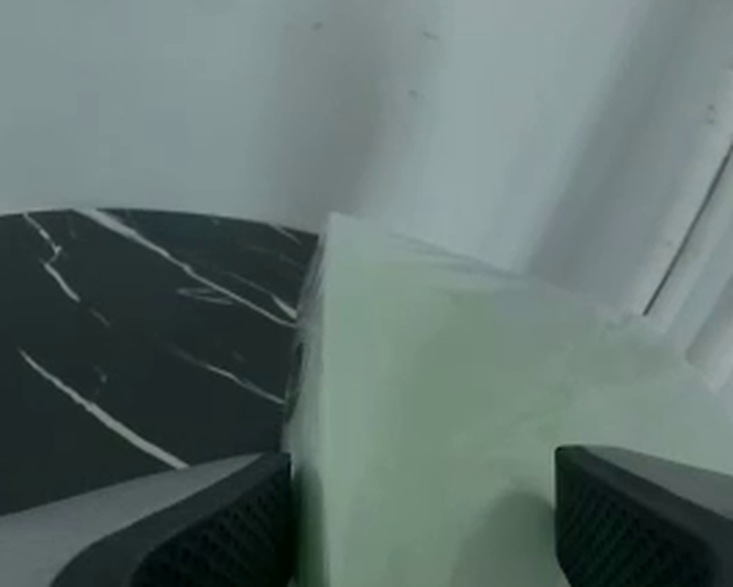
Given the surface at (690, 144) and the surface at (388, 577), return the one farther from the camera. surface at (690, 144)
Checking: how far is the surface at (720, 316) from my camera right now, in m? 0.541
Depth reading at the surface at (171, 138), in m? 0.357
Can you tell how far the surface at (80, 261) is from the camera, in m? 0.265
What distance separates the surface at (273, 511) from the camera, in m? 0.081
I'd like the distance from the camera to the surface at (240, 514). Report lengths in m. 0.071
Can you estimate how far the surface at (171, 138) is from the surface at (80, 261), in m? 0.154
